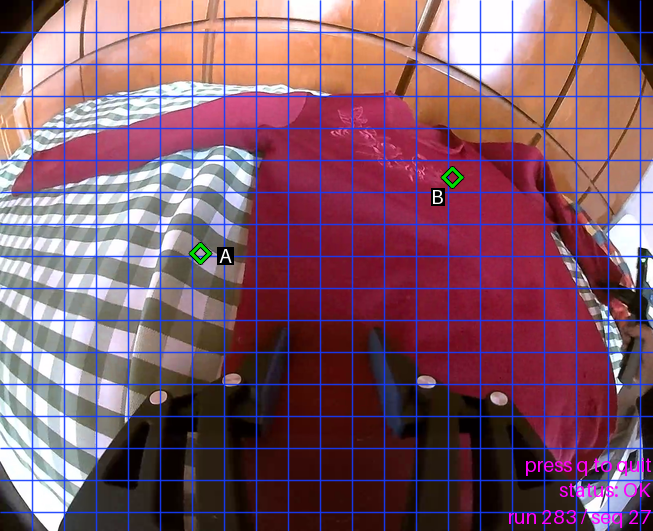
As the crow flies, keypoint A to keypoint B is 23.2 cm.
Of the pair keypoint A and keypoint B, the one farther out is keypoint B.
